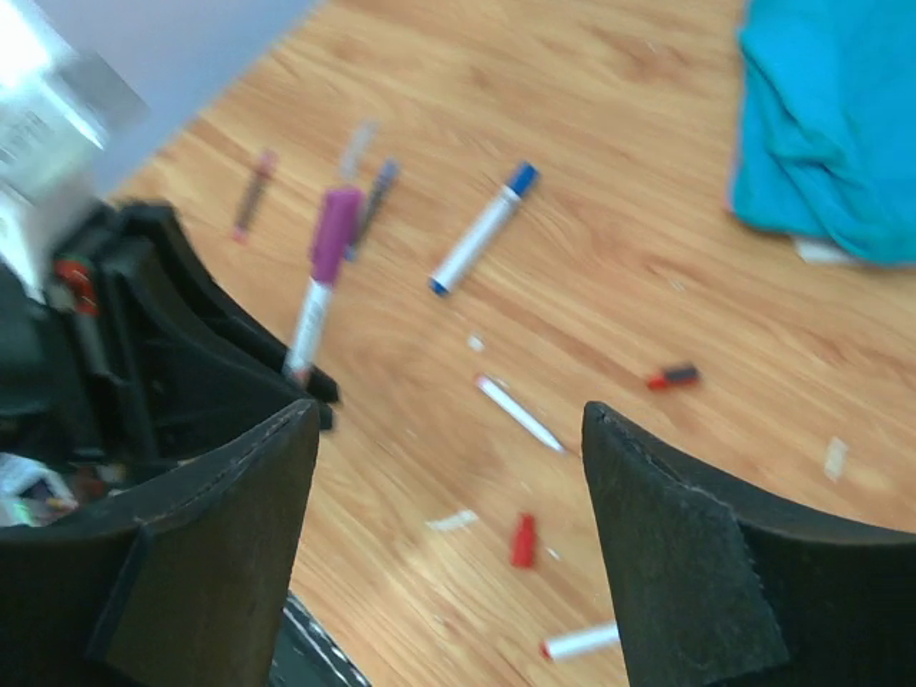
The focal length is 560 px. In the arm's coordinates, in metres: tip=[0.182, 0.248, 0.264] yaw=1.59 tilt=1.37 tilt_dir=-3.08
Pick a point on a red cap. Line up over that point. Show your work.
Red cap: pixel (523, 547)
Going straight down, the gripper lands at: (529, 546)
Error right in the picture ≈ -0.004 m
Error up in the picture ≈ -0.001 m
Picture right, in the arm's axes = (cos(yaw), sin(yaw)) = (cos(1.59), sin(1.59)) = (-0.019, 1.000)
Picture up, in the arm's axes = (-sin(yaw), cos(yaw)) = (-1.000, -0.019)
Move = error right · picture right + error up · picture up = -0.004 · (-0.019, 1.000) + (-0.001) · (-1.000, -0.019) = (0.001, -0.004) m
New position = tip + move = (0.182, 0.248) + (0.001, -0.004) = (0.183, 0.244) m
Length of the move = √(0.001² + (-0.004)²) = 0.004 m
Lined up already (within 0.02 m)? 0.004 < 0.02, so yes
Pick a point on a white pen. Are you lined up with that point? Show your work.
White pen: pixel (497, 213)
Going straight down, the gripper lands at: (529, 546)
Error right in the picture ≈ -0.009 m
Error up in the picture ≈ 0.268 m
Picture right, in the arm's axes = (cos(yaw), sin(yaw)) = (cos(1.59), sin(1.59)) = (-0.019, 1.000)
Picture up, in the arm's axes = (-sin(yaw), cos(yaw)) = (-1.000, -0.019)
Move = error right · picture right + error up · picture up = -0.009 · (-0.019, 1.000) + 0.268 · (-1.000, -0.019) = (-0.268, -0.014) m
New position = tip + move = (0.182, 0.248) + (-0.268, -0.014) = (-0.086, 0.234) m
Length of the move = √((-0.268)² + (-0.014)²) = 0.268 m
Lined up (within 0.02 m)? 0.268 ≥ 0.02, so no
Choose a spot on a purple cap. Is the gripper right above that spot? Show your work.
Purple cap: pixel (341, 208)
Going straight down, the gripper lands at: (529, 546)
Error right in the picture ≈ -0.042 m
Error up in the picture ≈ 0.096 m
Picture right, in the arm's axes = (cos(yaw), sin(yaw)) = (cos(1.59), sin(1.59)) = (-0.019, 1.000)
Picture up, in the arm's axes = (-sin(yaw), cos(yaw)) = (-1.000, -0.019)
Move = error right · picture right + error up · picture up = -0.042 · (-0.019, 1.000) + 0.096 · (-1.000, -0.019) = (-0.095, -0.044) m
New position = tip + move = (0.182, 0.248) + (-0.095, -0.044) = (0.087, 0.204) m
Length of the move = √((-0.095)² + (-0.044)²) = 0.105 m
Lined up (within 0.02 m)? 0.105 ≥ 0.02, so no
